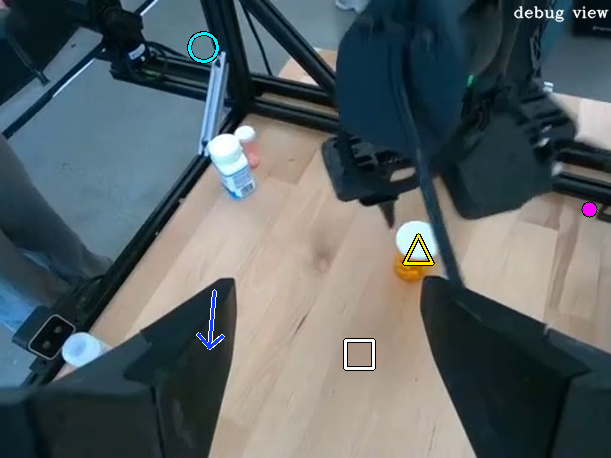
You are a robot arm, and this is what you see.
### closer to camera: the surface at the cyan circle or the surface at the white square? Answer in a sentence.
When the surface at the cyan circle and the surface at the white square are compared by distance to the camera, the closer is the surface at the white square.

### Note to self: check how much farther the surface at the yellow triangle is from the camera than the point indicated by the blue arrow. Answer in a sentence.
The distance from the camera to the surface at the yellow triangle minus the distance to the point indicated by the blue arrow comes out to 35.2 cm.

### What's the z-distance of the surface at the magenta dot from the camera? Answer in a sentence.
From the viewpoint of this photo, the surface at the magenta dot is 51.3 cm away.

